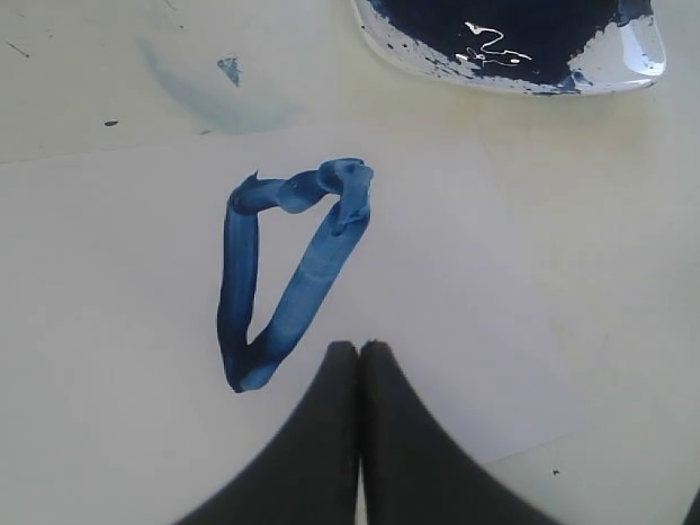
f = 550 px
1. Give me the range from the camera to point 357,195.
12.9 inches.
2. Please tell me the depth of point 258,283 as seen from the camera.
11.8 inches.
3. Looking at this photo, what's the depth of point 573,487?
11.9 inches.
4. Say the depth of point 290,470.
2.9 inches.
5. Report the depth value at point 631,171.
14.9 inches.
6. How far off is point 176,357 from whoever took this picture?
11.1 inches.
